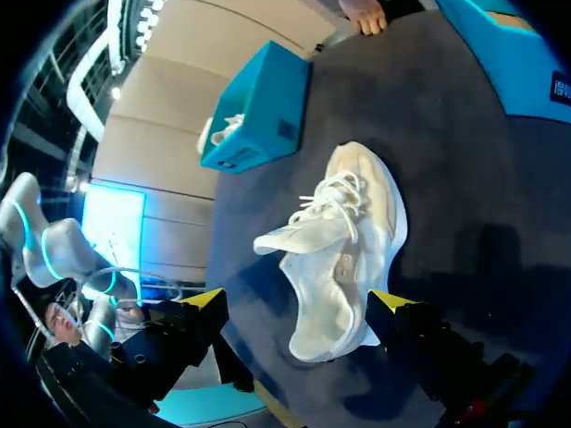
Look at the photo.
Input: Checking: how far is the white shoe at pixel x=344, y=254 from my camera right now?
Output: Roughly 17 cm
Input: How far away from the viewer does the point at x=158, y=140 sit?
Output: Roughly 150 cm
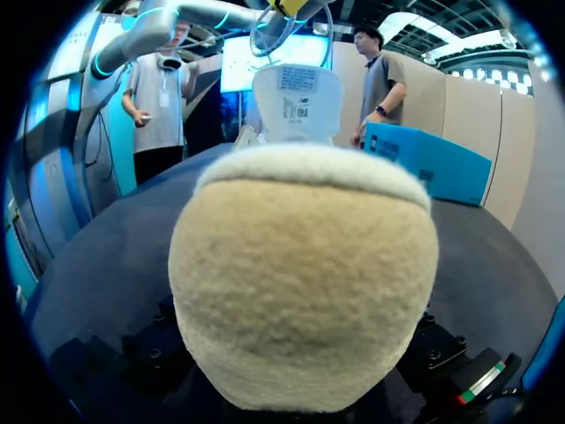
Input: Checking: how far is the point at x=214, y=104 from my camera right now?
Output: Roughly 155 cm
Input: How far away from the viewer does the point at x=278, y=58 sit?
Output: Roughly 130 cm
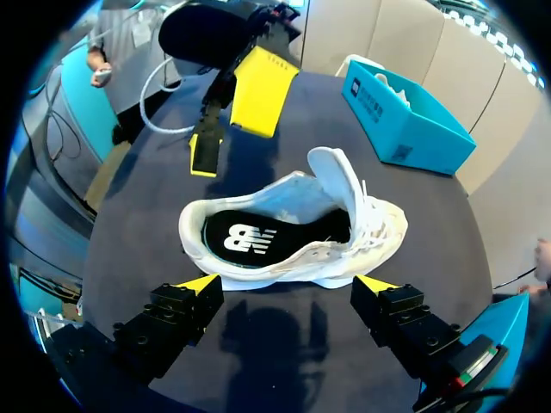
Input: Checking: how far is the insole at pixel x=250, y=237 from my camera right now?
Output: Roughly 18 cm
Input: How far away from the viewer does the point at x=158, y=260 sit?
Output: Roughly 22 cm
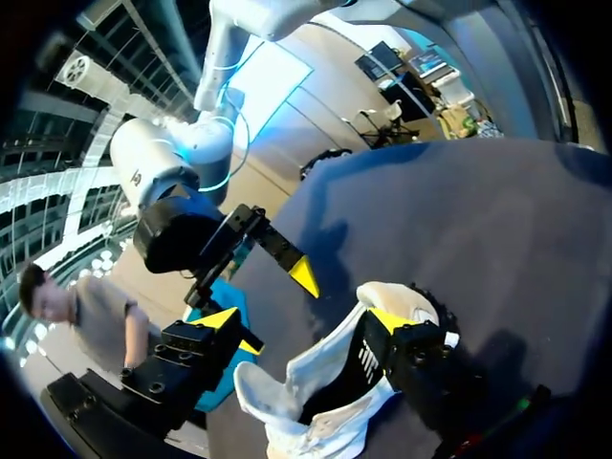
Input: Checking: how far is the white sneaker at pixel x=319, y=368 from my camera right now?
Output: Roughly 17 cm
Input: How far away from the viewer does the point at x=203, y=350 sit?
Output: Roughly 7 cm
